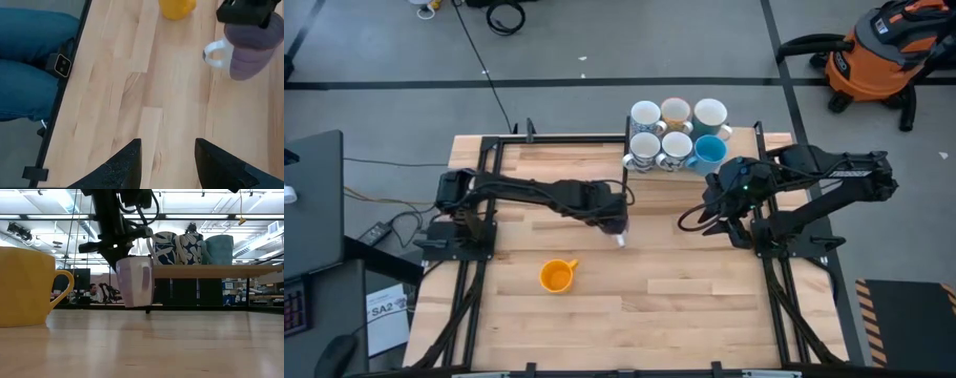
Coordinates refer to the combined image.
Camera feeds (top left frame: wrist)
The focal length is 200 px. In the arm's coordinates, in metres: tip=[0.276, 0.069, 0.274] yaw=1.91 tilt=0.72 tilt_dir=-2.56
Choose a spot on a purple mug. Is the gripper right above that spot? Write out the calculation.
Purple mug: pixel (251, 50)
Going straight down, the gripper lands at: (187, 169)
Offset right in the image ≈ 0.105 m
Offset up in the image ≈ 0.158 m
Image right, in the arm's axes = (cos(yaw), sin(yaw)) = (cos(1.91), sin(1.91)) = (-0.333, 0.943)
Image up, in the arm's axes = (-sin(yaw), cos(yaw)) = (-0.943, -0.333)
Move = offset right * image right + offset up * image up = 0.105 * (-0.333, 0.943) + 0.158 * (-0.943, -0.333) = (-0.184, 0.046) m
Target = tip + move = (0.276, 0.069) + (-0.184, 0.046) = (0.092, 0.115) m
Length of the move = sqrt((-0.184)^2 + 0.046^2) = 0.190 m
Lined up (within 0.02 m)? 0.190 >= 0.02, so no
